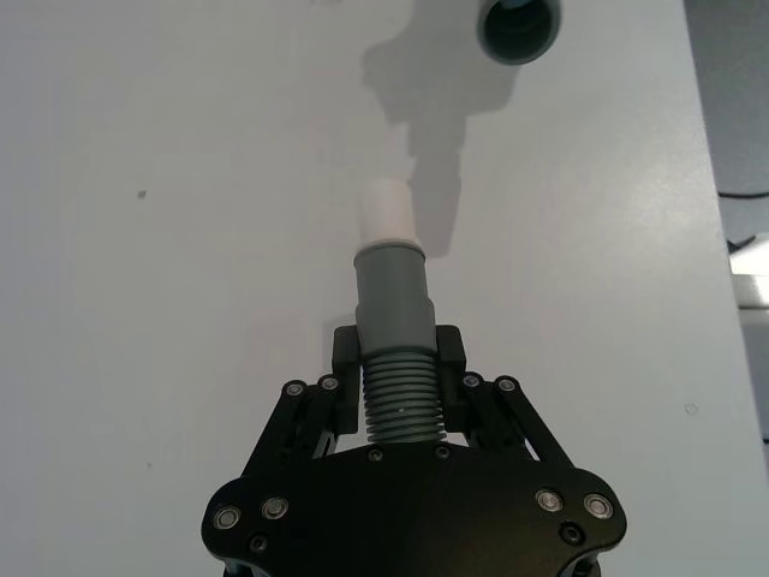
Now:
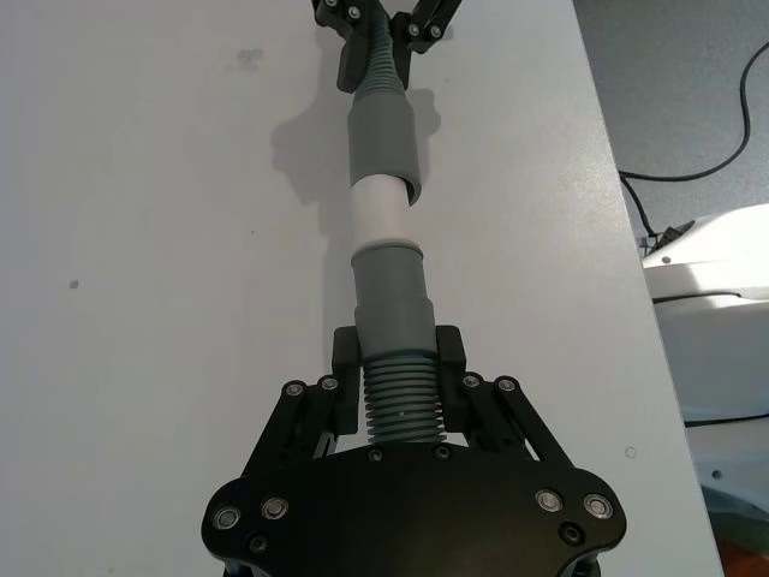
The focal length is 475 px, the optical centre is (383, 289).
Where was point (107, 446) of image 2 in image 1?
[165, 351]
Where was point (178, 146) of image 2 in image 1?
[261, 77]
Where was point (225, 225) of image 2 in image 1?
[298, 154]
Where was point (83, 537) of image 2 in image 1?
[135, 433]
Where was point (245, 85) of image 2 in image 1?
[332, 24]
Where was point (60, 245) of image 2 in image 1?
[140, 162]
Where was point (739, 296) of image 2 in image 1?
out of view
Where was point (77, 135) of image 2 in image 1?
[166, 61]
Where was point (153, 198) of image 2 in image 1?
[231, 124]
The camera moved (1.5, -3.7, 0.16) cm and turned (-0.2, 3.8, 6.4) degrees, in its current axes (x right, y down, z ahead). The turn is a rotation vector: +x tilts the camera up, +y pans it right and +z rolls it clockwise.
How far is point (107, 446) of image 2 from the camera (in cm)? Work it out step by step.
Match in image 1: (165, 351)
Lens distortion: small
Without the rotation = (165, 351) rotated by (0.2, -3.8, -6.4) degrees = (134, 378)
Shift in y = 378 - 446 = -68 px
Pixels from centre = 378 - 289 = 89 px
Depth = (focal length * move down - pixels from centre * move ahead) / shift = (475 * (-3.7) - 89 * 0.16) / (-68) = (-1757.5 - 14.24) / (-68) = -1771.74 / (-68) = 26.1 cm
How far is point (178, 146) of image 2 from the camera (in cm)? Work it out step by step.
Match in image 1: (261, 77)
Lens distortion: small
Without the rotation = (261, 77) rotated by (0.2, -3.8, -6.4) degrees = (203, 88)
Shift in y = 88 - 146 = -58 px
Pixels from centre = 88 - 289 = -201 px
Depth = (focal length * move down - pixels from centre * move ahead) / shift = (475 * (-3.7) - (-201) * 0.16) / (-58) = (-1757.5 - (-32.16)) / (-58) = -1725.34 / (-58) = 29.7 cm
